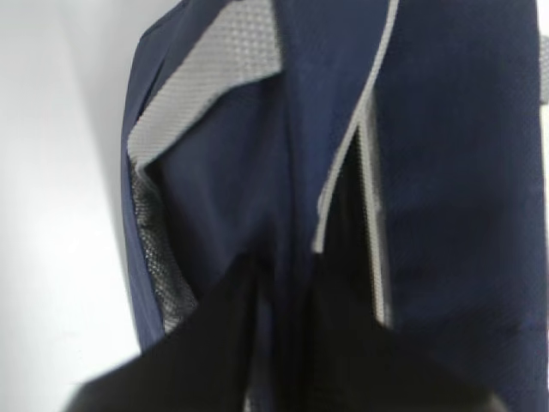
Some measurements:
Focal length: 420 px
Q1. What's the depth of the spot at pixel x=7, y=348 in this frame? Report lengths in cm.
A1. 27.0 cm

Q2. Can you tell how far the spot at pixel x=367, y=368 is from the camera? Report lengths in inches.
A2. 2.6 in

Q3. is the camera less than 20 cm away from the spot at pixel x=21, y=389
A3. Nope

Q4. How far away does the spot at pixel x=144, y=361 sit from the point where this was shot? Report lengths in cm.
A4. 6.6 cm

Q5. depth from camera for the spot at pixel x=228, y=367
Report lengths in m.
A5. 0.064 m

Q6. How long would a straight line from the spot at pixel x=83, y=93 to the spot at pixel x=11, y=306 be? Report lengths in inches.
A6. 5.6 in

